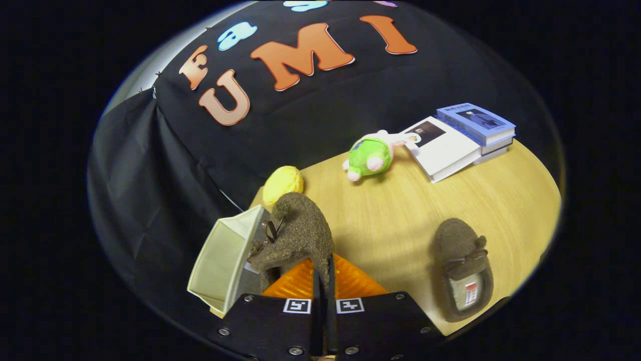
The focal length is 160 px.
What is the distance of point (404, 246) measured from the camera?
10.81 inches

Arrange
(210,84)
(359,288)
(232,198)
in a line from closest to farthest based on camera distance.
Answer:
1. (359,288)
2. (210,84)
3. (232,198)

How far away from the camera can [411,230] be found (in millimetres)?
293

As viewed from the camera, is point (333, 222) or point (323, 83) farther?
point (323, 83)

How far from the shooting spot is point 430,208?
306 mm

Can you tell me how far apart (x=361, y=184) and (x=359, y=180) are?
0.99 inches

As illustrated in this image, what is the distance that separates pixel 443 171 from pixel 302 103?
0.601 meters

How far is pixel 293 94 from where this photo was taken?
1.909 feet

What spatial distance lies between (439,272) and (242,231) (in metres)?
0.466

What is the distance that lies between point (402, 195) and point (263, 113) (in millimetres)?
687

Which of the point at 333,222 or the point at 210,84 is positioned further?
the point at 210,84

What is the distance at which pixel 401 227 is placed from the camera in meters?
0.312

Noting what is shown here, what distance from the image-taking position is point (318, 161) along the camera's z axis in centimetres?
79.9

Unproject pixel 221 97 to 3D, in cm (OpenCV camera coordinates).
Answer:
(-52.1, -51.7, 57.9)

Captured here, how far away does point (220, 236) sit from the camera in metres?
0.360

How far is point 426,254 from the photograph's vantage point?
0.777 ft

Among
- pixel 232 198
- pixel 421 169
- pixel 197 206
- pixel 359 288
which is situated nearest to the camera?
pixel 359 288

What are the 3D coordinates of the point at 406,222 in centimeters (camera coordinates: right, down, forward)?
(17.5, 8.7, 31.5)

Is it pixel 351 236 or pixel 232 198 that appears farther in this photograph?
pixel 232 198

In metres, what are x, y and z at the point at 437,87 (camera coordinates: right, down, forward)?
(0.495, -0.501, 0.461)

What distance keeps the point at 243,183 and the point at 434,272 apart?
1.031 meters

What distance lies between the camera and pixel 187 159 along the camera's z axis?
2.404ft

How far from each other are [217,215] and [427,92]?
4.400ft
